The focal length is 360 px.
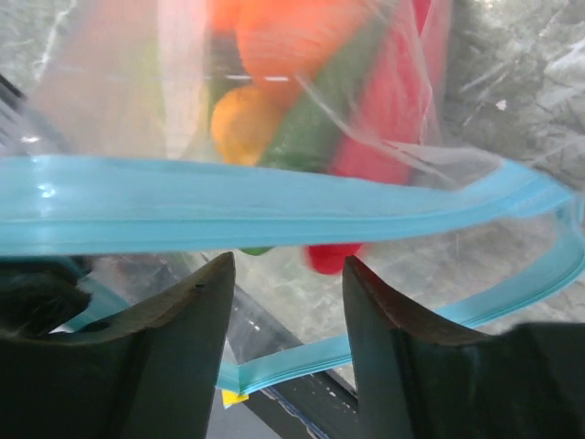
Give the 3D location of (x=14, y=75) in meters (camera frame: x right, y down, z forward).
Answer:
(-0.322, -0.160, 0.401)

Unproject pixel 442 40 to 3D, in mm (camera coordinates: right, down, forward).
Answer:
(79, -97, 196)

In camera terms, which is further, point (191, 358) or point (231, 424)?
point (231, 424)

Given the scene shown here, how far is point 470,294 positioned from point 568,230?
72 millimetres

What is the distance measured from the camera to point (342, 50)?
6.50 inches

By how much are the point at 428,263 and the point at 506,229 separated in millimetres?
55

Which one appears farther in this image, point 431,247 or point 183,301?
point 431,247

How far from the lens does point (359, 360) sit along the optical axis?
10.1 cm

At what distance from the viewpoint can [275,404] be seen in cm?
38.8

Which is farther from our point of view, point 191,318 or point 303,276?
point 303,276

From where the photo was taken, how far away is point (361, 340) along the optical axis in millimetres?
97

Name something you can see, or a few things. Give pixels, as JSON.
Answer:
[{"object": "zipper strip", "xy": [229, 206]}, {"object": "yellow fruit", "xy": [242, 123]}, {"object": "chili", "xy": [393, 120]}]

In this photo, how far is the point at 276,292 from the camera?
0.332 meters

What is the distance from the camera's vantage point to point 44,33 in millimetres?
351

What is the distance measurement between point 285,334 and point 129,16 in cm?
31.2

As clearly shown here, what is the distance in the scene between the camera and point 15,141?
1.421 ft

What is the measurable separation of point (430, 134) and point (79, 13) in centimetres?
32.5

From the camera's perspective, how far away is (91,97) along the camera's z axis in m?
0.344
